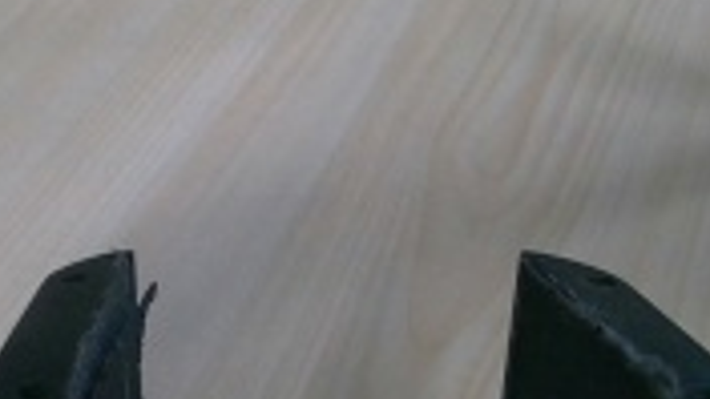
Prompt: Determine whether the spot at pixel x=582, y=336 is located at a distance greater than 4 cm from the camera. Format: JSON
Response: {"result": true}

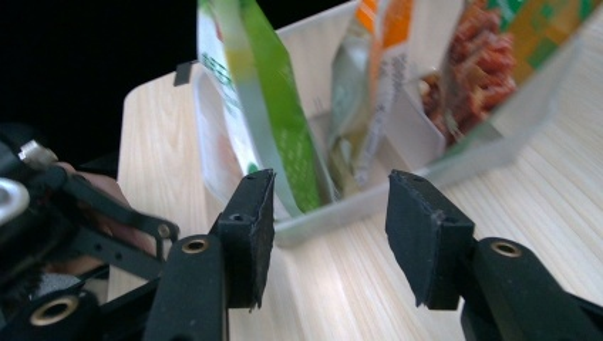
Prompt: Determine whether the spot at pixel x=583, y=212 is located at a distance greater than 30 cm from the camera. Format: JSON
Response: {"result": false}

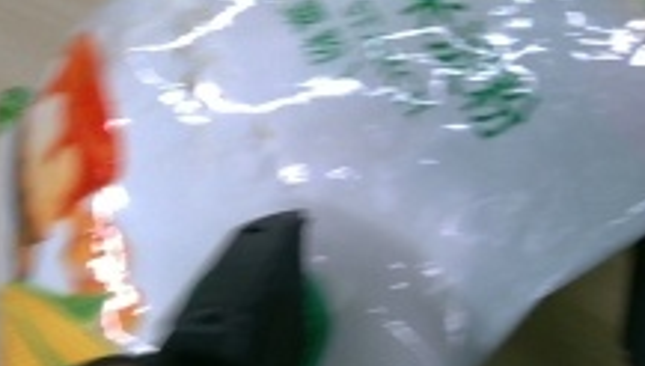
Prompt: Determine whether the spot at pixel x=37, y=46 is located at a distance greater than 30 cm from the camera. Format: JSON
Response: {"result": false}

